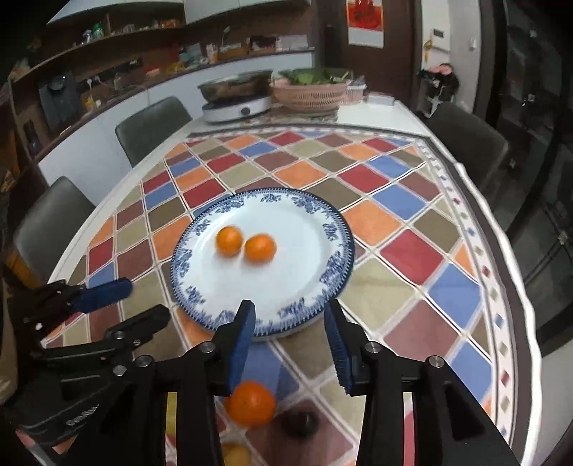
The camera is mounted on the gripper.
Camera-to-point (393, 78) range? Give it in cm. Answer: 147.5 centimeters
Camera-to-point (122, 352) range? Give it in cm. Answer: 8.7 centimeters
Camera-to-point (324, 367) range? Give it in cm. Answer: 17.0 centimeters
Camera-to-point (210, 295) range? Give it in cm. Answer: 21.7 centimeters
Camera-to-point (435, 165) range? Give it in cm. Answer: 37.1 centimeters
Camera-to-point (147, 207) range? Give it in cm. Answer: 35.2 centimeters
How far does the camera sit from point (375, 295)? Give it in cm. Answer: 21.1 centimeters
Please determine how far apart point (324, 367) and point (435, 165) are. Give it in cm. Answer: 44.1 centimeters
